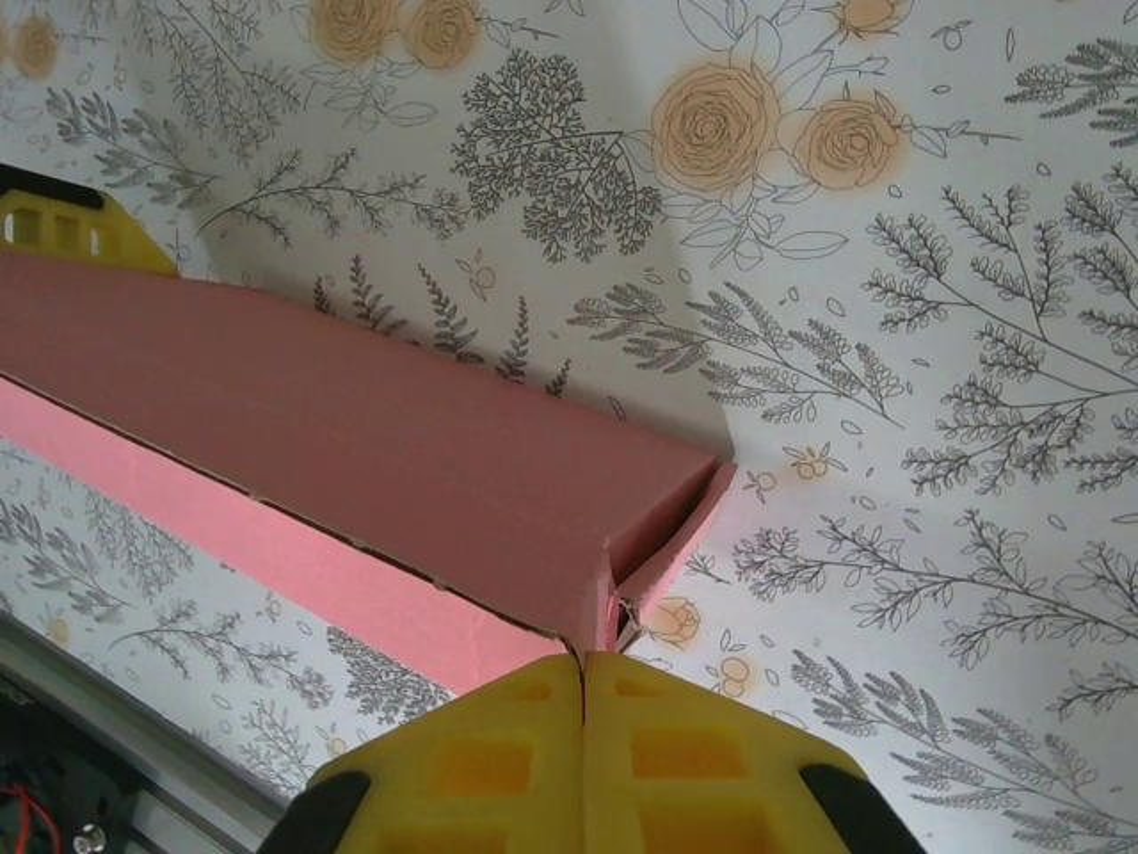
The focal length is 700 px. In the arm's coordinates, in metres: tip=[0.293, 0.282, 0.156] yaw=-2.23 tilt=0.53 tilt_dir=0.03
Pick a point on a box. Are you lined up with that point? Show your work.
Box: at (475, 523)
Going straight down, the gripper lands at: (647, 614)
Offset right in the image ~ -0.029 m
Offset up in the image ~ 0.017 m
Image right, in the arm's axes = (cos(yaw), sin(yaw)) = (cos(-2.23), sin(-2.23)) = (-0.612, -0.790)
Image up, in the arm's axes = (-sin(yaw), cos(yaw)) = (0.790, -0.612)
Move = offset right * image right + offset up * image up = -0.029 * (-0.612, -0.790) + 0.017 * (0.790, -0.612) = (0.031, 0.013) m
Goal = tip + move = (0.293, 0.282) + (0.031, 0.013) = (0.324, 0.295) m
Distance to move = sqrt(0.031**2 + 0.013**2) = 0.034 m
Lined up (within 0.02 m)? 0.034 >= 0.02, so no
